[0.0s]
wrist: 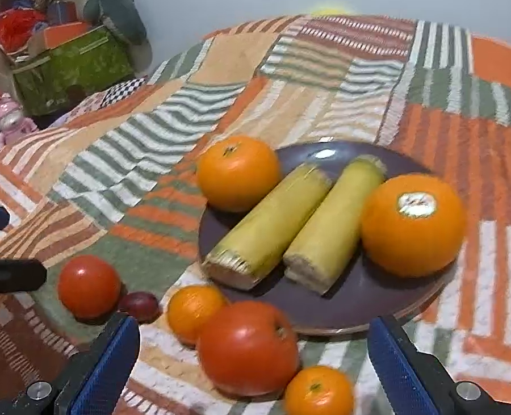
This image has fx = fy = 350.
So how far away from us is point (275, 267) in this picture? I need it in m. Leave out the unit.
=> 0.234
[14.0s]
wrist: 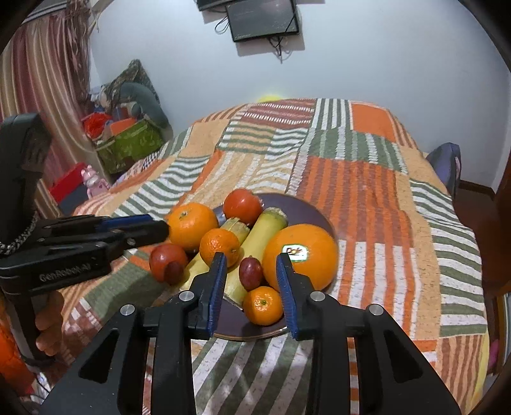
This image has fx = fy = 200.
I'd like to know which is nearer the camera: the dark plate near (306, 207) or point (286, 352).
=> point (286, 352)
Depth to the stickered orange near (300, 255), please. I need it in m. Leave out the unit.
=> 0.139
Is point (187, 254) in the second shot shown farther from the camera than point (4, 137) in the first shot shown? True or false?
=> False
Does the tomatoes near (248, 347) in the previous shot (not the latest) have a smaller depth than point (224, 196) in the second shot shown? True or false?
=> True
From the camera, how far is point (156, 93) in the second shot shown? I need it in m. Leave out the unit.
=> 1.256
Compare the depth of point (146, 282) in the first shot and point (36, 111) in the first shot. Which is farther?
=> point (36, 111) in the first shot
